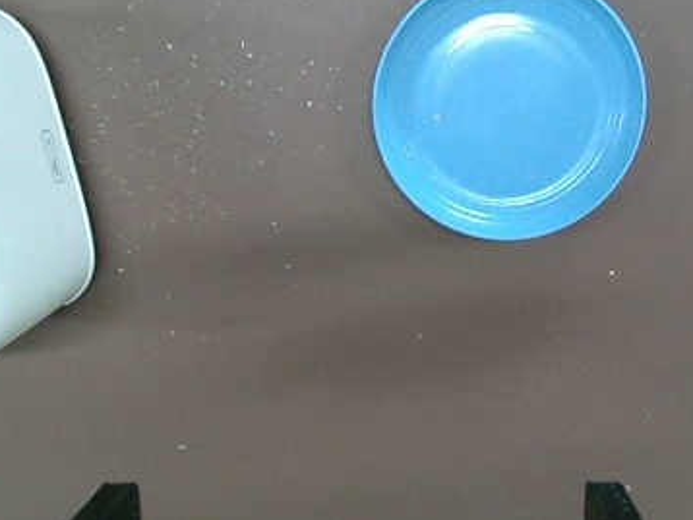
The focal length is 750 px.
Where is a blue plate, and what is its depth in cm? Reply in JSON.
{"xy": [512, 89], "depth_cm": 55.3}
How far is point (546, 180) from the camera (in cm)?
56.6
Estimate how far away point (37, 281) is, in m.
0.48
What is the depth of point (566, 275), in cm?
59.4
